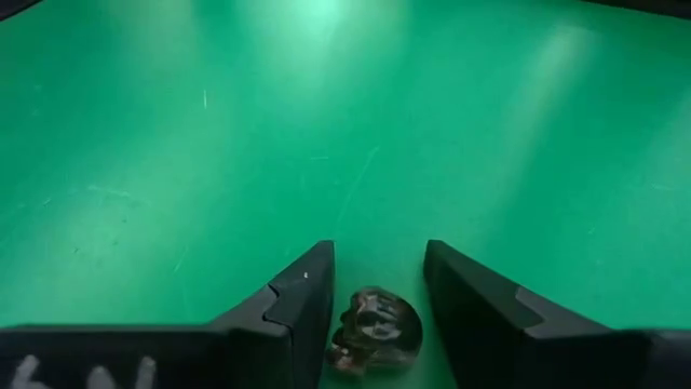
Input: Is the gap between the fingertips and the dark skull trinket smaller than 0.05 meters? Reply YES or NO.
Output: YES
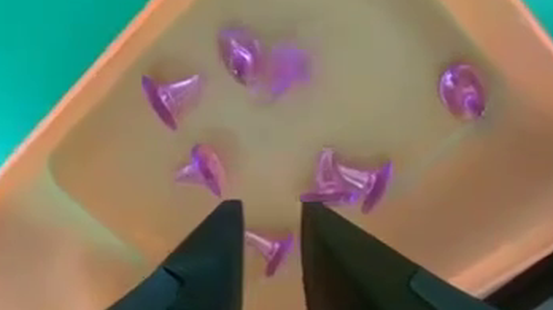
Input: Is the gap between the fingertips and the orange bin at (539, 118) smaller than 0.2 meters? Reply YES or NO.
Output: YES
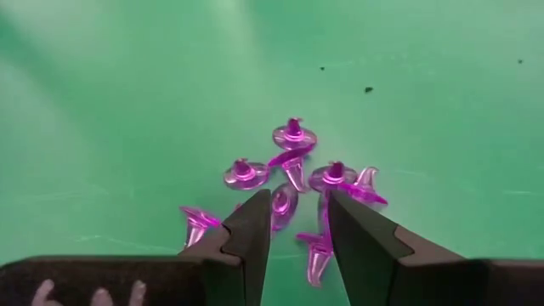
Input: Is the gap between the fingertips and the purple trinkets at (293, 183) smaller than 0.02 meters? Reply YES or NO.
Output: NO
